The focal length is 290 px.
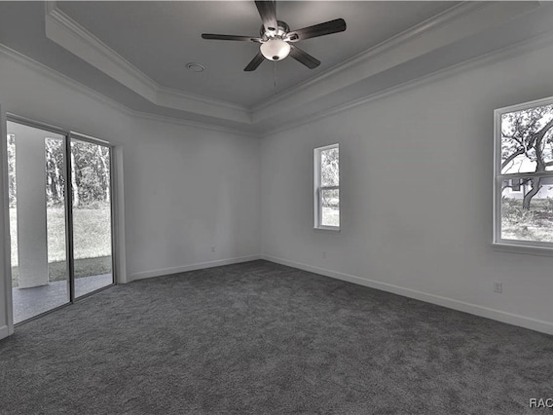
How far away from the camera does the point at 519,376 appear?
2.04m

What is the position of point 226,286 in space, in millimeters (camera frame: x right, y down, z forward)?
(-749, 1195, 4460)

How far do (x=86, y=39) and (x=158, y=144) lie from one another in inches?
84.3

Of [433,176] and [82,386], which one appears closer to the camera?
[82,386]

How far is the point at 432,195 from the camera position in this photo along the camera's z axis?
3551mm

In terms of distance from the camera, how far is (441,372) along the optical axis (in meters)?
2.13

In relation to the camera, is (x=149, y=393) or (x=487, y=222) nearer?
(x=149, y=393)

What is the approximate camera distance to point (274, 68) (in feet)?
13.0

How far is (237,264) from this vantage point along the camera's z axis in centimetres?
601

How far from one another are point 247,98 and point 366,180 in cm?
250

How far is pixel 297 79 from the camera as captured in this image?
14.1ft

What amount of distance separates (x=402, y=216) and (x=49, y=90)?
456 cm

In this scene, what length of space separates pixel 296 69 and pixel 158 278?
155 inches

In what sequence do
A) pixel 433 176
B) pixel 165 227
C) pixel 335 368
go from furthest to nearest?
pixel 165 227, pixel 433 176, pixel 335 368

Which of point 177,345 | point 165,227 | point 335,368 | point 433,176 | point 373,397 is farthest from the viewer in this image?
point 165,227

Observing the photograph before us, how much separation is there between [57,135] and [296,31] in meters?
3.28

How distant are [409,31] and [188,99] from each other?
11.3ft

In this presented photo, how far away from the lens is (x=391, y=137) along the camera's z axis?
3979 millimetres

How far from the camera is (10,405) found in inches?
76.4

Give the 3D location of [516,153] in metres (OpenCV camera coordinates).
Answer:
(2.48, -0.56, 2.92)

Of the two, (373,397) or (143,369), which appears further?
(143,369)

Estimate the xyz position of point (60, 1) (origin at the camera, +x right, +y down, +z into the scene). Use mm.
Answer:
(-1873, -1795, 2638)

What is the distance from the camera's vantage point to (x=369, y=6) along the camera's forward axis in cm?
268
